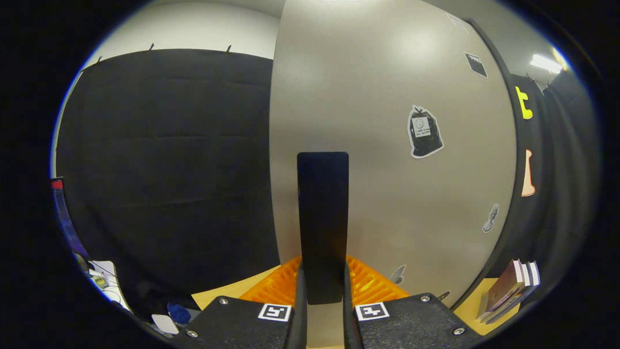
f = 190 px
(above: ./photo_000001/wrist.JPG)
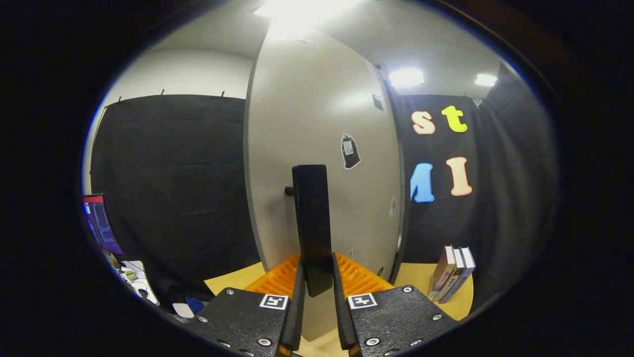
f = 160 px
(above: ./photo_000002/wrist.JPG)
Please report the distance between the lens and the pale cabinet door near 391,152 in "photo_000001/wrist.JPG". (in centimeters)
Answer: approximately 14 cm
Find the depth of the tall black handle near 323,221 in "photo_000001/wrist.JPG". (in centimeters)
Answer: approximately 12 cm
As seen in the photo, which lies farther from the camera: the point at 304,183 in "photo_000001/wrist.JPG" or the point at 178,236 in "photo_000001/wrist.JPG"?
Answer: the point at 178,236 in "photo_000001/wrist.JPG"
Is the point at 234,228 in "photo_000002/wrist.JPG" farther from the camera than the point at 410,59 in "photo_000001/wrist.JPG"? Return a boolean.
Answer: true
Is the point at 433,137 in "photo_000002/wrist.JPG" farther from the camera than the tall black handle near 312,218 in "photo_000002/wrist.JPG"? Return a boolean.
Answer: true
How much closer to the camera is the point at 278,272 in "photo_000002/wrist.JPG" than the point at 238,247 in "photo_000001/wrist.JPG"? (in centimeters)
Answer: 99 cm
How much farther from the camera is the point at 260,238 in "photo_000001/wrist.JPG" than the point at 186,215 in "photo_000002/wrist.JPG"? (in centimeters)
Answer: 39 cm
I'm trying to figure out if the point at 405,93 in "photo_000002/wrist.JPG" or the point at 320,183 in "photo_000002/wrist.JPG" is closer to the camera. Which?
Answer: the point at 320,183 in "photo_000002/wrist.JPG"
